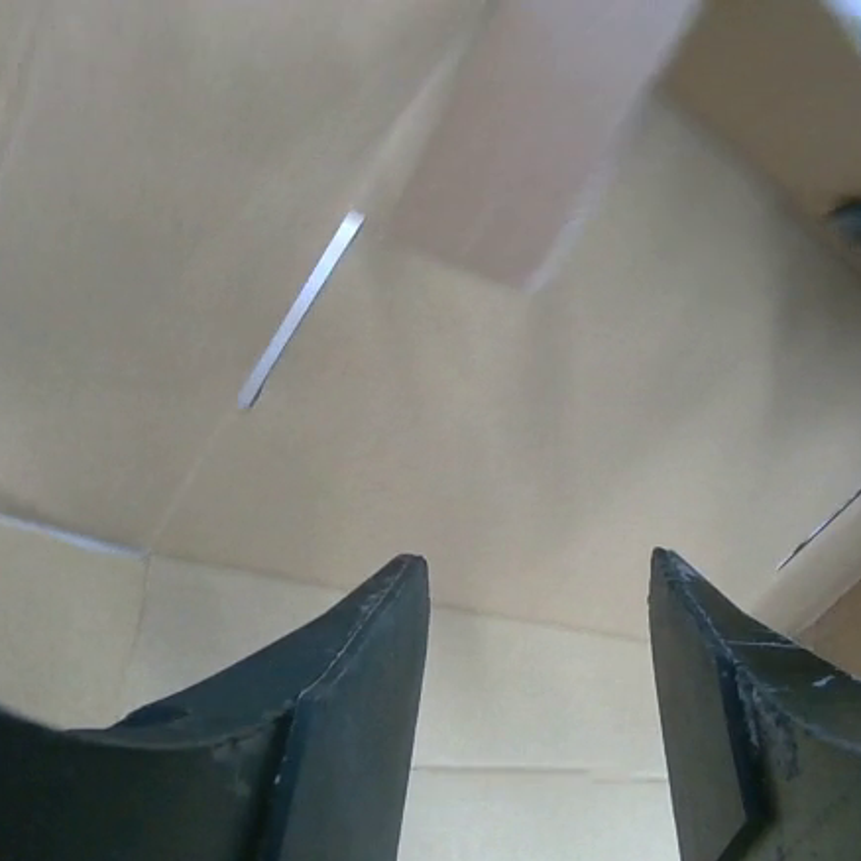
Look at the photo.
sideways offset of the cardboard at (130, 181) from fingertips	8.8 cm to the left.
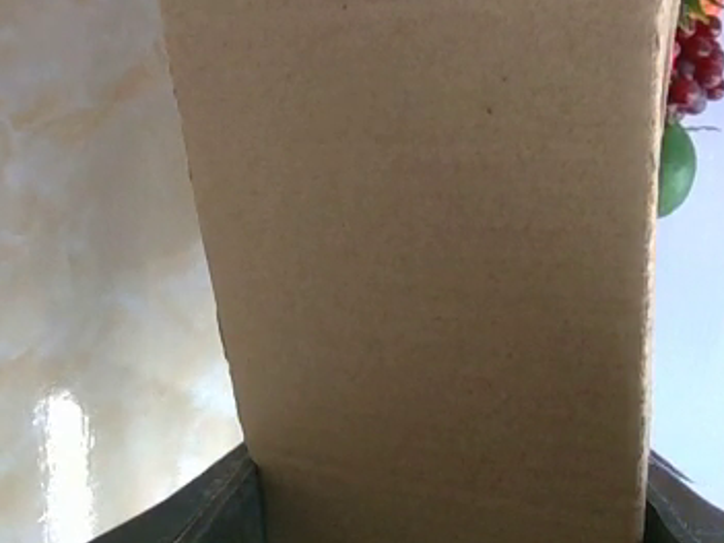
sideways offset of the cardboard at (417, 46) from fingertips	0.3 cm to the left.
